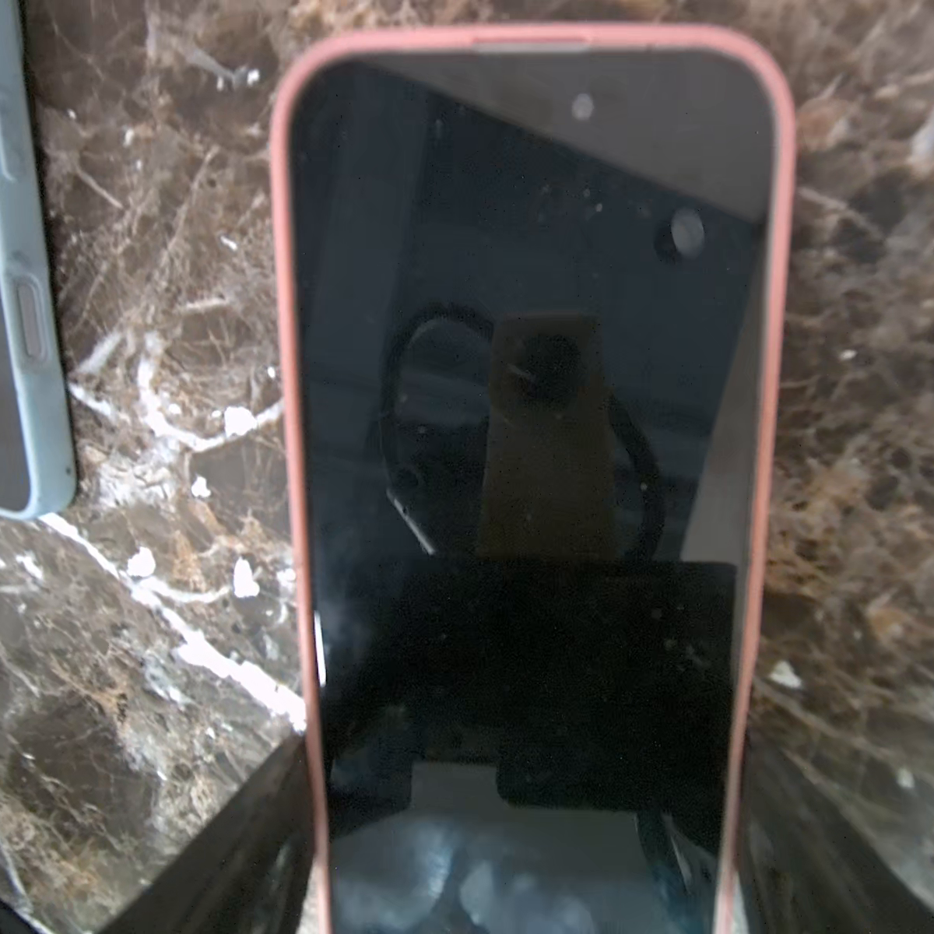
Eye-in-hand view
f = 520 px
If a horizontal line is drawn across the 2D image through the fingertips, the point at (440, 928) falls below it.
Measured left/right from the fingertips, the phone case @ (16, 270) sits 13.2 cm to the left.
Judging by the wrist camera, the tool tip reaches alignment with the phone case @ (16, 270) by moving up.
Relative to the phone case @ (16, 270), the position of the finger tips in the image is lower.
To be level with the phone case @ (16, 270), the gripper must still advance 7.7 cm.
